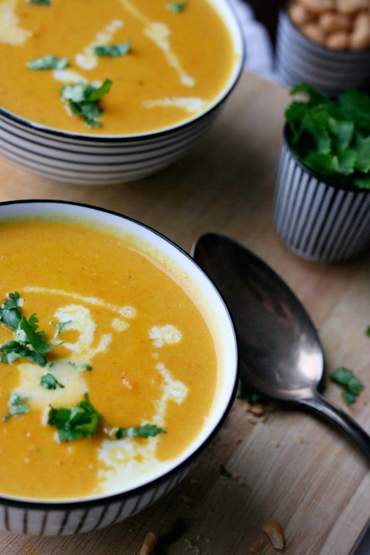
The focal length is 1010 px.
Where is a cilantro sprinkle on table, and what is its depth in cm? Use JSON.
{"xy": [347, 383], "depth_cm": 41.9}
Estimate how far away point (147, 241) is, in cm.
38.2
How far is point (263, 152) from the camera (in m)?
0.507
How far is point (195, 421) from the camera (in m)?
0.345
